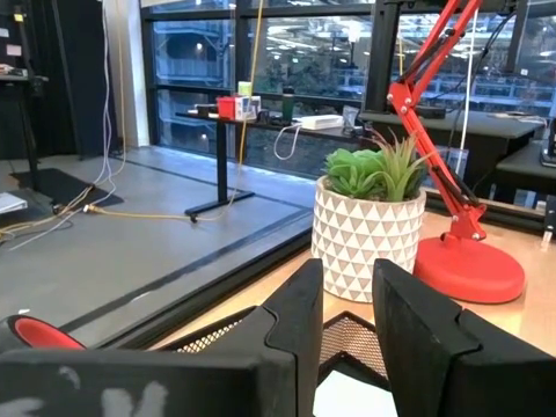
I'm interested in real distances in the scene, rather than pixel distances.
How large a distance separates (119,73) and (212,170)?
1448mm

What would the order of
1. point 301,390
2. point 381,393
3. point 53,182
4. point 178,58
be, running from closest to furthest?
1. point 301,390
2. point 381,393
3. point 53,182
4. point 178,58

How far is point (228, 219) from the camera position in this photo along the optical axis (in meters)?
2.84

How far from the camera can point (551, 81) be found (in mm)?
2660

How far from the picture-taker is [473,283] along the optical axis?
45.6cm

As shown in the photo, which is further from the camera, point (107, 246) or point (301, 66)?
point (301, 66)

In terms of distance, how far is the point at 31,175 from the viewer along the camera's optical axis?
10.031ft

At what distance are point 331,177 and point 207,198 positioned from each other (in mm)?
2854

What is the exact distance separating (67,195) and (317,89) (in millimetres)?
2344

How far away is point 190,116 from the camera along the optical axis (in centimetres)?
266.8

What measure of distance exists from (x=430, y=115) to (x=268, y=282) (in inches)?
35.97

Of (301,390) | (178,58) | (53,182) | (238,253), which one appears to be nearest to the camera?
(301,390)

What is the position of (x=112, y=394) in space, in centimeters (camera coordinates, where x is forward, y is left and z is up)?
(3.8, 1.6, -1.8)

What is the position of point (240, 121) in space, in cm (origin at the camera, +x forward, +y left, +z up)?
(243.9, 23.8, 56.3)

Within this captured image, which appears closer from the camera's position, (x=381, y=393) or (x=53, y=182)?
(x=381, y=393)

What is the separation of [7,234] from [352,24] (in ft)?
10.02

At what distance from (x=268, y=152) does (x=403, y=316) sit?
3785 mm

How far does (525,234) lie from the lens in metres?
0.67

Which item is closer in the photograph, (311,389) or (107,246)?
(311,389)

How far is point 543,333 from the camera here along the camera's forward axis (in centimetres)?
39.8

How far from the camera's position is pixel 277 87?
3731mm

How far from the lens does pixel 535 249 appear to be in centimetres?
60.4

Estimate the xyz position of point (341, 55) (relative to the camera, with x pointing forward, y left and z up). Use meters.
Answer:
(3.356, -0.573, 1.386)
